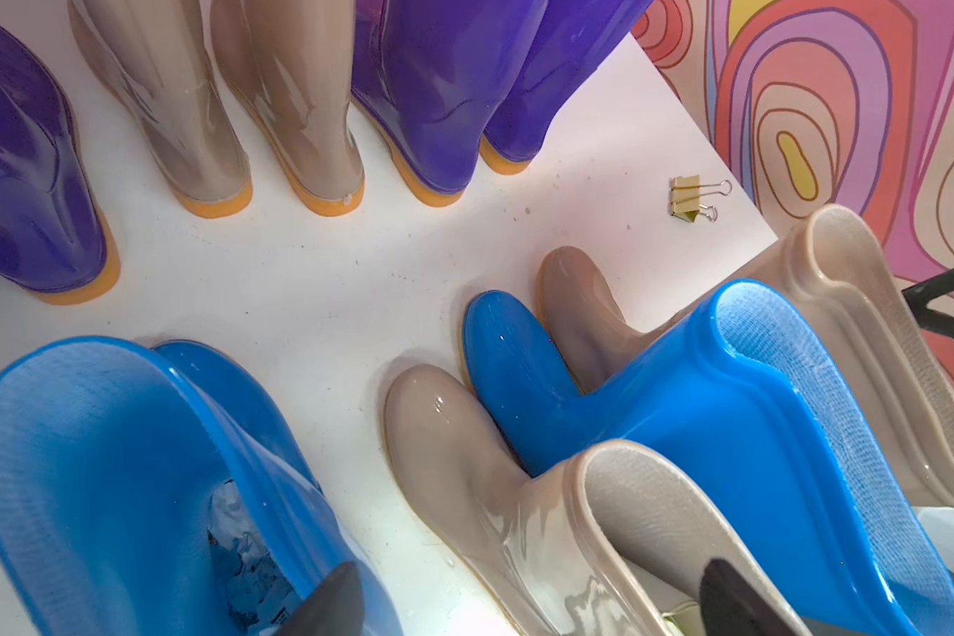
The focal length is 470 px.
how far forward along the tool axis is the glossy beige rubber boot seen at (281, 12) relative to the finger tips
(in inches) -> 9.3
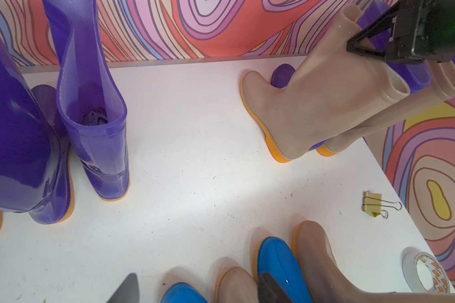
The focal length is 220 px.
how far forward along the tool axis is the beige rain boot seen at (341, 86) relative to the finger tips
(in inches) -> 11.9
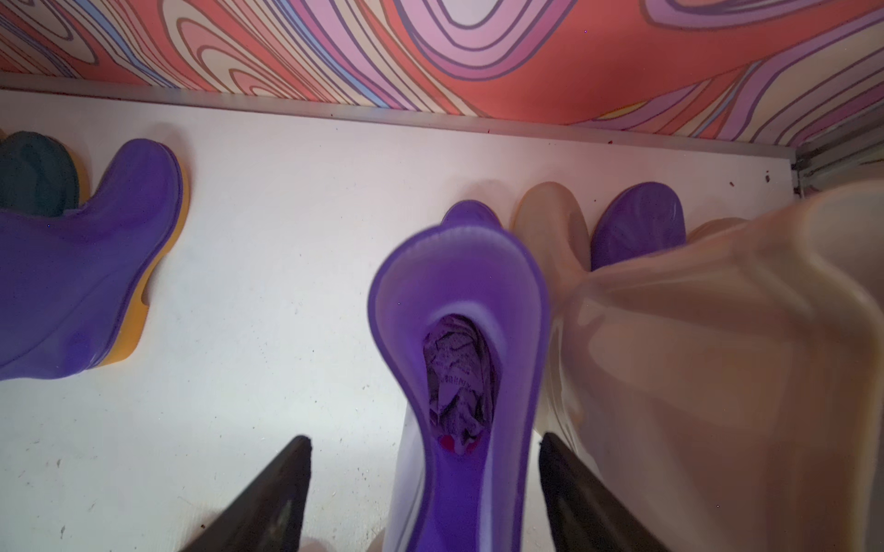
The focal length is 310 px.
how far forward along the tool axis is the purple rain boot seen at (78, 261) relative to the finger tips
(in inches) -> 7.7
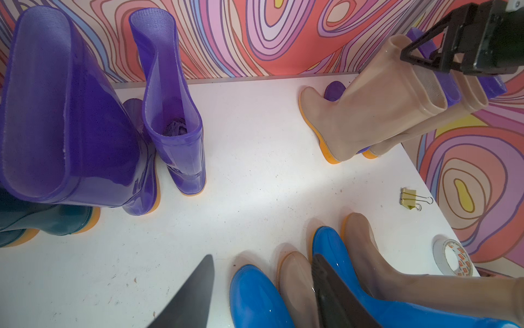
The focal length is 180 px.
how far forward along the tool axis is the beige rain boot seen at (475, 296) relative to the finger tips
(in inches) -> 2.6
